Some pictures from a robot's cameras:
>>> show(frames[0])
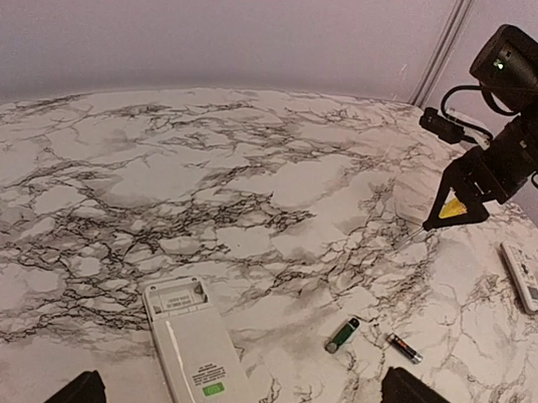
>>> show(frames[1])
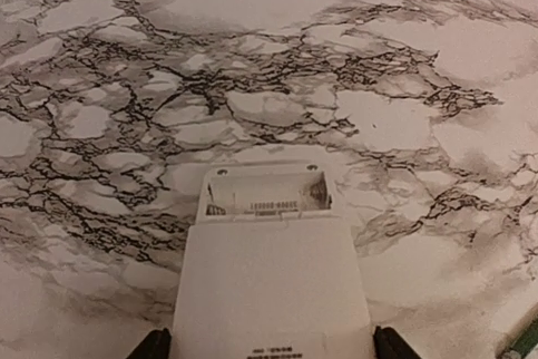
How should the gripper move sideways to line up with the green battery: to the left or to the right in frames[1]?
right
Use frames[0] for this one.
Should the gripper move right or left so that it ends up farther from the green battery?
left
